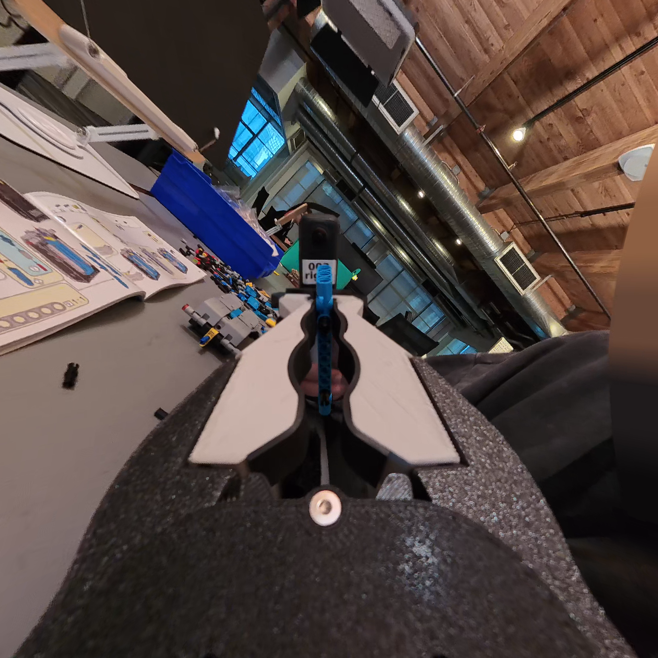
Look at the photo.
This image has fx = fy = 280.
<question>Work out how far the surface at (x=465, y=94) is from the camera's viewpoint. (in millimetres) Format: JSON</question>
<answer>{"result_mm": 2786}</answer>
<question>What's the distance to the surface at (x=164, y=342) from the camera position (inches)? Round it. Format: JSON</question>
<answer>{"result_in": 10}</answer>
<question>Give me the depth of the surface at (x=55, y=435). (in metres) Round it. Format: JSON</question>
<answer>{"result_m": 0.14}</answer>
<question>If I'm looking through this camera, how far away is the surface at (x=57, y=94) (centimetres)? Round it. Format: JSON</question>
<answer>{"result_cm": 315}</answer>
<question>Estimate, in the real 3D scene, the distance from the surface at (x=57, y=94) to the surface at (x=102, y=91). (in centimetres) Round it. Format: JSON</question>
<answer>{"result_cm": 56}</answer>
